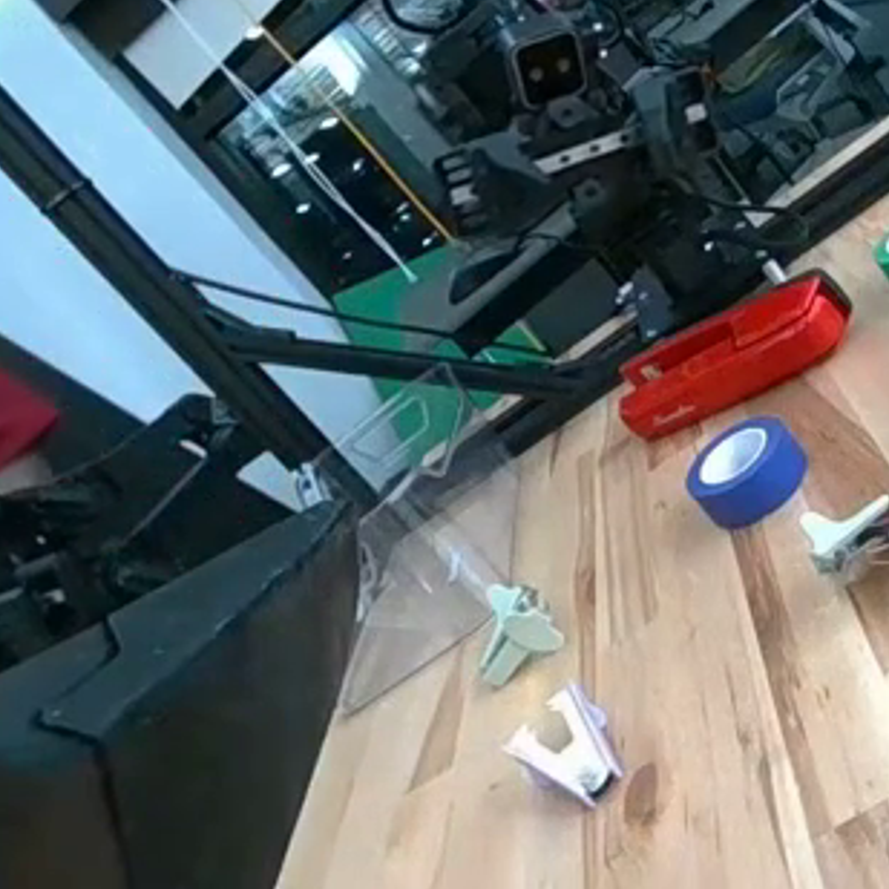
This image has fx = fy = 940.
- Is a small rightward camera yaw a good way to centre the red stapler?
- Yes
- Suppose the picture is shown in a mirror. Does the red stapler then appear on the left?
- Yes
